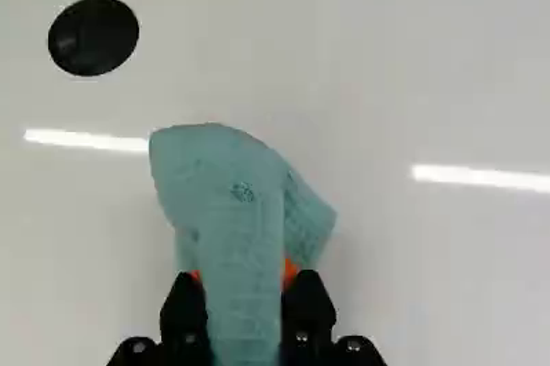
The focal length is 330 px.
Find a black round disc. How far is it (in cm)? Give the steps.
Pixel: (94, 35)
Opposite edges: (52, 57), (134, 15)
Span in the image = √((134 − 52)² + (57 − 15)²) = 92 px
True span ≈ 8.9 cm
Depth = focal length × true span / span in the image = 330 × 8.9 / 92 = 31.9 cm
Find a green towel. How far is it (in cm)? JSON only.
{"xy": [240, 209], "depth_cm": 12.2}
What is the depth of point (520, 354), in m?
0.24
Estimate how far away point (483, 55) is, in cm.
29.1
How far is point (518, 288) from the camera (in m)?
0.25
